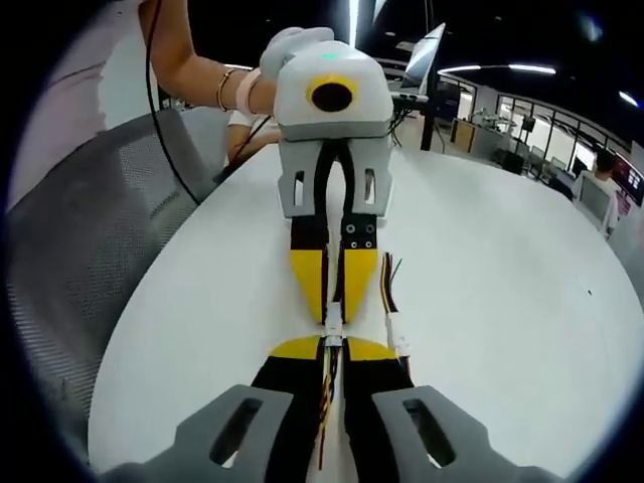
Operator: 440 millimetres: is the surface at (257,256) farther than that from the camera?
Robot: No.
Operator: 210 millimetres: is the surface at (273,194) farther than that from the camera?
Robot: Yes.
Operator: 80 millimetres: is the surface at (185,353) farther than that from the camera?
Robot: Yes.
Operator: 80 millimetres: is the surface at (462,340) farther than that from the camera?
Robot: Yes.
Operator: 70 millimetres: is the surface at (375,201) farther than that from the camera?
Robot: Yes.
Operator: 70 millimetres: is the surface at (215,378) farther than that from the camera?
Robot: Yes.
